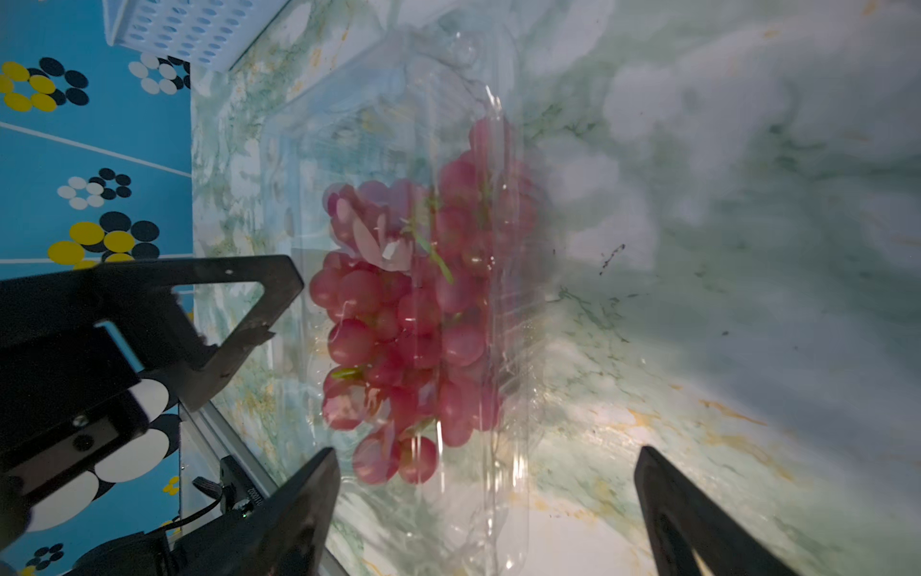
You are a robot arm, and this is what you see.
required lateral move for the pale blue perforated basket at pixel <188, 29>: Left
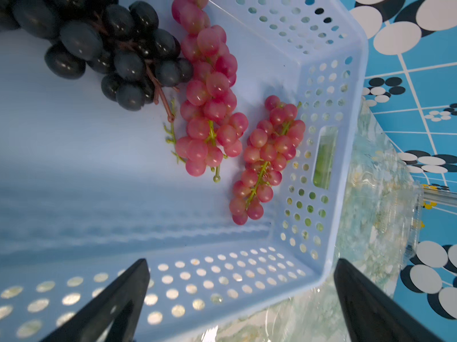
required lateral move for the basket at pixel <73, 207>: Left
